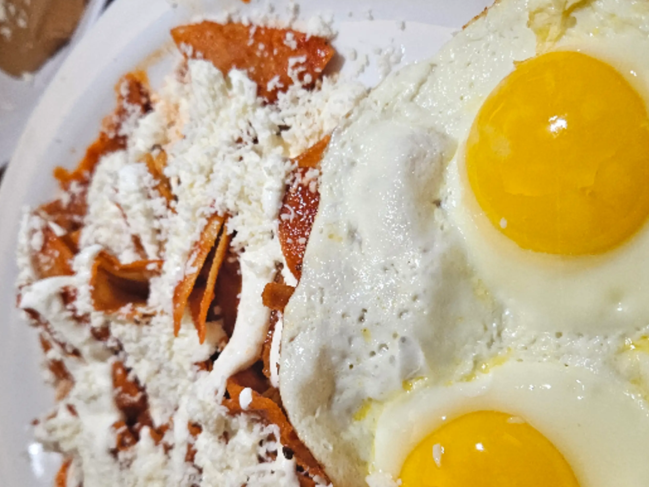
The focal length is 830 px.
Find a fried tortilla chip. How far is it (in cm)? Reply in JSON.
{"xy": [257, 53], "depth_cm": 22.4}
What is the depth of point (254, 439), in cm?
21.4
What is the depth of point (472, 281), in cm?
17.5
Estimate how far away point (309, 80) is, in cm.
21.9
